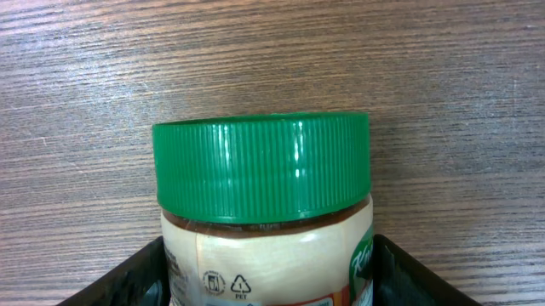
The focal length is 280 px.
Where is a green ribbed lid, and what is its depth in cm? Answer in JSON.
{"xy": [271, 168], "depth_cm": 6.2}
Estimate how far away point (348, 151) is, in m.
0.07
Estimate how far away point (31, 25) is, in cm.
12.2
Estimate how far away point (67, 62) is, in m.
0.12
